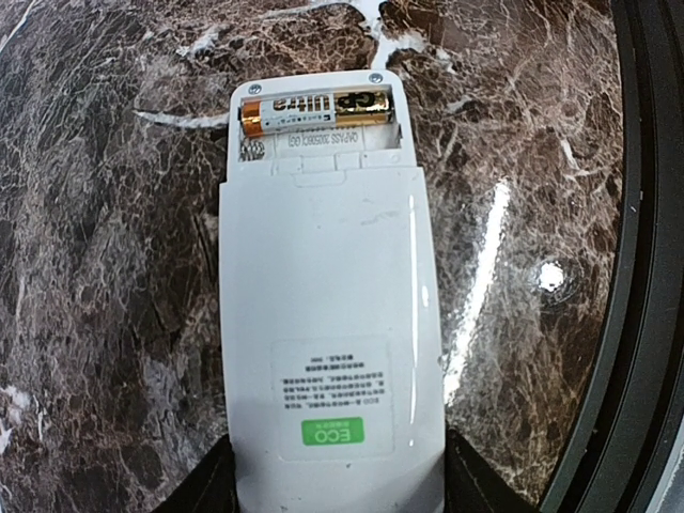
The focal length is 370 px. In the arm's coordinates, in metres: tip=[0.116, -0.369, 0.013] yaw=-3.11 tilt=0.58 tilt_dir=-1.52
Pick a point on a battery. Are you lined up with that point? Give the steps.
Battery: pixel (312, 111)
Going straight down, the gripper lands at: (341, 451)
Gap right in the image ≈ -0.006 m
Gap up in the image ≈ 0.095 m
Image right, in the arm's axes = (cos(yaw), sin(yaw)) = (cos(-3.11), sin(-3.11)) = (-1.000, -0.032)
Image up, in the arm's axes = (-sin(yaw), cos(yaw)) = (0.032, -1.000)
Move = gap right × image right + gap up × image up = -0.006 × (-1.000, -0.032) + 0.095 × (0.032, -1.000) = (0.009, -0.095) m
New position = tip + move = (0.116, -0.369) + (0.009, -0.095) = (0.125, -0.464) m
Distance to move = √(0.009² + (-0.095)²) = 0.095 m
Lined up (within 0.02 m)? 0.095 ≥ 0.02, so no
